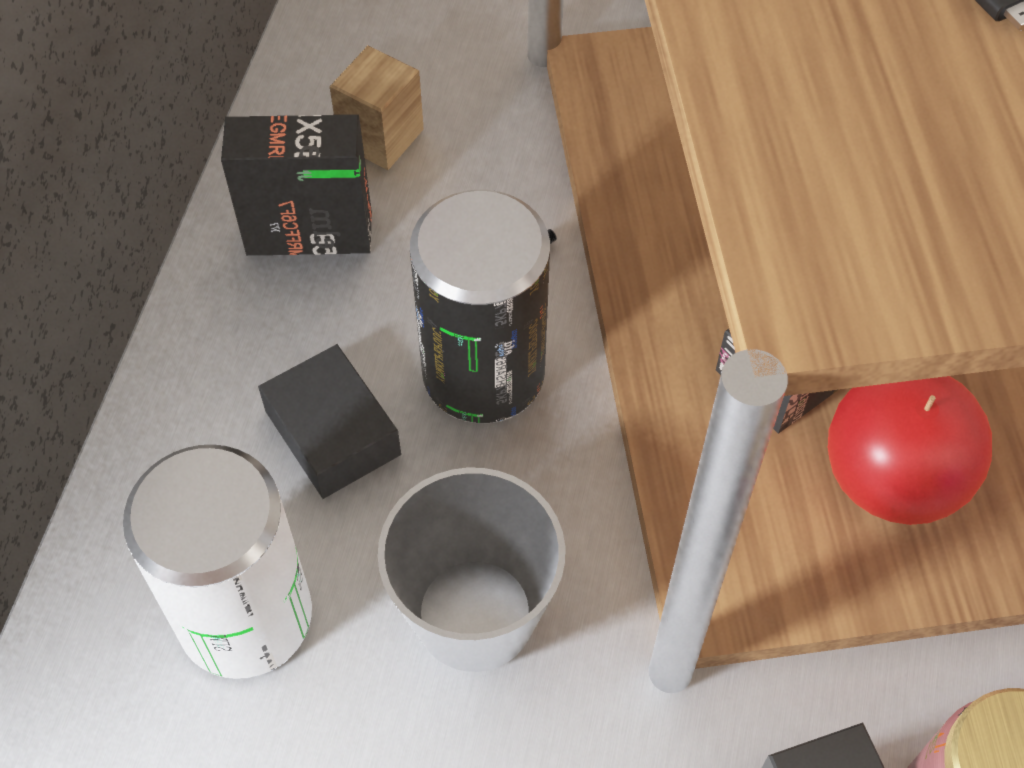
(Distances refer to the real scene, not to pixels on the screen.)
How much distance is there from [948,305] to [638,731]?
295 mm

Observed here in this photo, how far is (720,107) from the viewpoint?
0.517m

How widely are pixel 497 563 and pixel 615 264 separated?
187 millimetres

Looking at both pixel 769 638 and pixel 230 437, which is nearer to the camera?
pixel 769 638

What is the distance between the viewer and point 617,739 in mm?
682

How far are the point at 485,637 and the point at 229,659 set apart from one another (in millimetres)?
127

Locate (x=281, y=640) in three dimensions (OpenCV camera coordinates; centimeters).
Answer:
(-10.7, 11.9, 67.5)

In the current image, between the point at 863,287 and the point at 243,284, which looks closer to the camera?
the point at 863,287

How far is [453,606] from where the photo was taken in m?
0.711

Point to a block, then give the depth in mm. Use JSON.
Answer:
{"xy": [381, 103], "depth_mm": 811}

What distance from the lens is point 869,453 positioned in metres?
0.677

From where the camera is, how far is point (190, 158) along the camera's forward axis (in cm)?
112.0

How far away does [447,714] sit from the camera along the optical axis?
688mm

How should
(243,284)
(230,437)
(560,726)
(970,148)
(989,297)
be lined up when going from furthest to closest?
(243,284) → (230,437) → (560,726) → (970,148) → (989,297)

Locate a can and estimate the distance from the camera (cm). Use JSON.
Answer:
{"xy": [481, 304], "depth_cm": 66.6}

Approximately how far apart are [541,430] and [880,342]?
319 millimetres

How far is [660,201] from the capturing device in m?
0.825

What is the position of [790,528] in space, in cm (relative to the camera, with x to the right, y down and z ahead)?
(13.9, 7.2, 72.1)

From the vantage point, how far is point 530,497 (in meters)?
0.664
